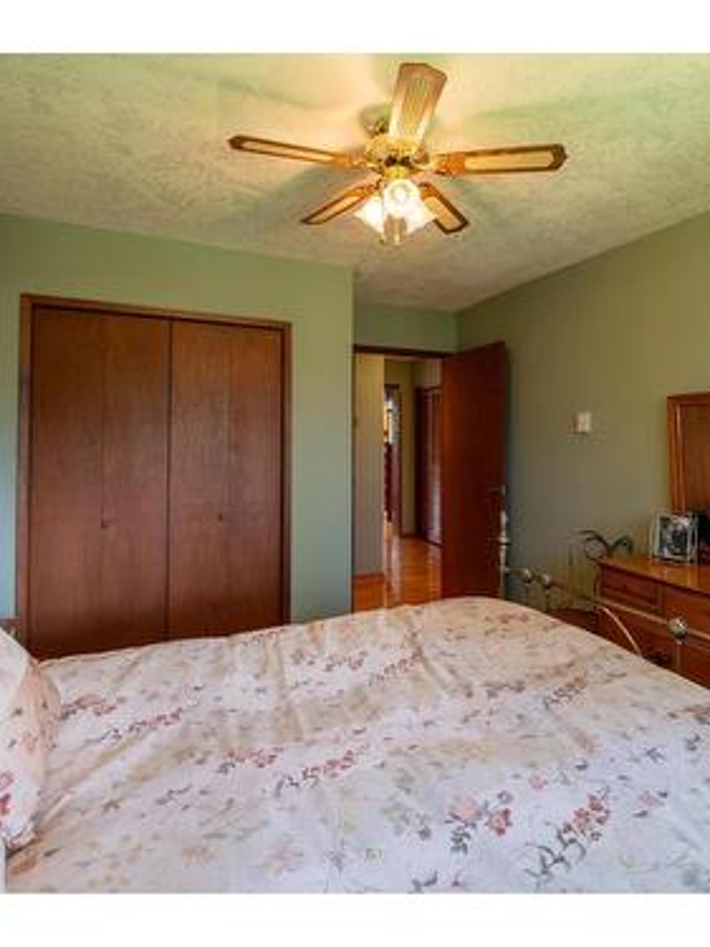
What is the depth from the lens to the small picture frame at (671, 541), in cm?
261.5
